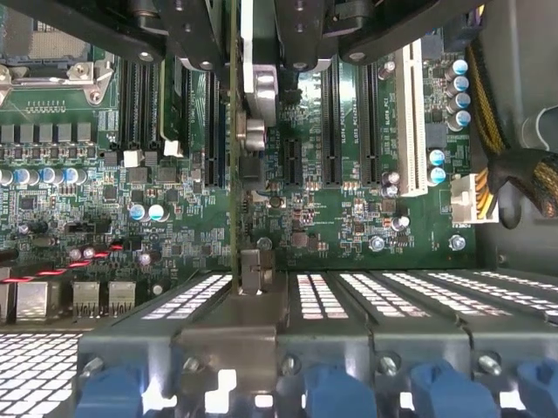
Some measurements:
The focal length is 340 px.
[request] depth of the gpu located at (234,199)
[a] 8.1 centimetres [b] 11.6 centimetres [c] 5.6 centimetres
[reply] b
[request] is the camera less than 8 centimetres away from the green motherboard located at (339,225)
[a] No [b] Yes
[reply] a
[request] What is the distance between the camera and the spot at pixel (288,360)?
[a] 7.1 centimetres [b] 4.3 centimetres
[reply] a
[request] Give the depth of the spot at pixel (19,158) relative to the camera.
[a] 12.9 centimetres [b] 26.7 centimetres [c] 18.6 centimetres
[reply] c
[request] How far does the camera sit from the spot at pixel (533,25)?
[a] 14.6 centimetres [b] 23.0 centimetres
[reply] a
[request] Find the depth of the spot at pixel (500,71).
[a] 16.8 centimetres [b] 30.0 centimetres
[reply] a
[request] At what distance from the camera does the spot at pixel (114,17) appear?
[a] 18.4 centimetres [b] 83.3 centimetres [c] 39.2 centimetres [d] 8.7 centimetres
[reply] d
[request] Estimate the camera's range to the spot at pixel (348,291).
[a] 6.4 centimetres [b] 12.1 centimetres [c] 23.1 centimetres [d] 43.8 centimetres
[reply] b
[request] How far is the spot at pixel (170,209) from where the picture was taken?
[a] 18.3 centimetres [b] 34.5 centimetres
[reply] a
